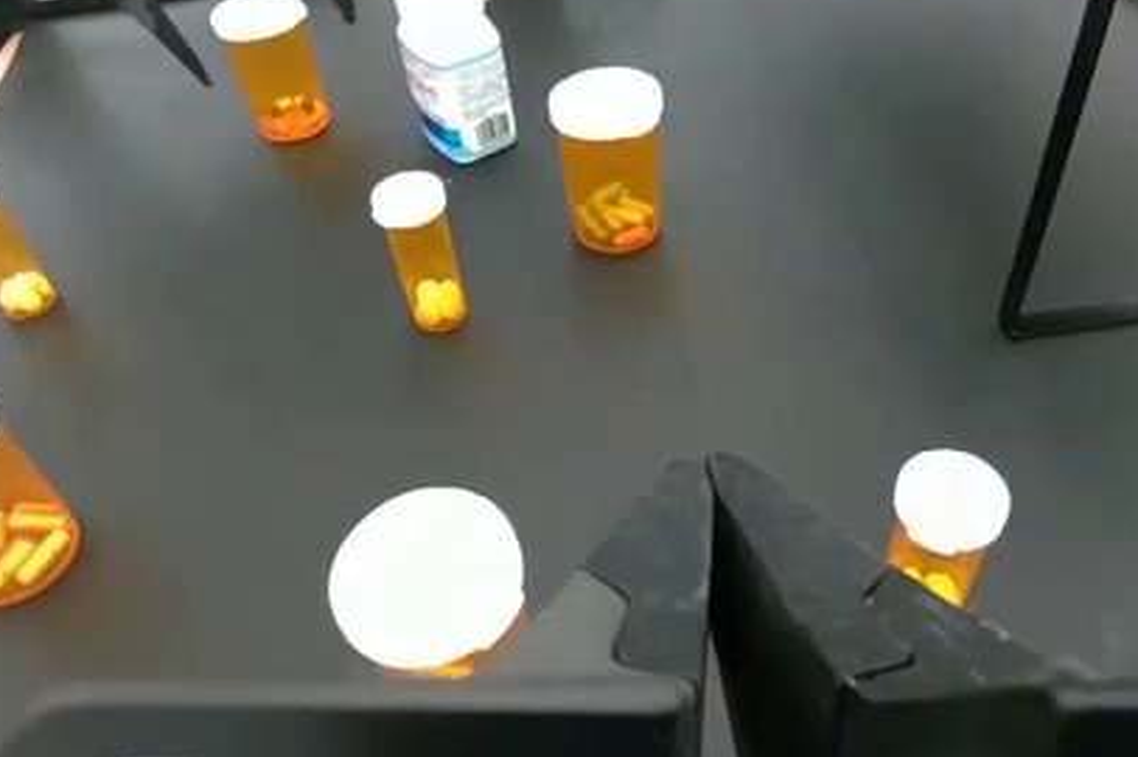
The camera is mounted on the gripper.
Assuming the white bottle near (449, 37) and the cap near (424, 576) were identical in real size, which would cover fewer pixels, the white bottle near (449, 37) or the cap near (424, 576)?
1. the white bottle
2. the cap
1
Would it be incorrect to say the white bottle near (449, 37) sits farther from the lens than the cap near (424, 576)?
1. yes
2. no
2
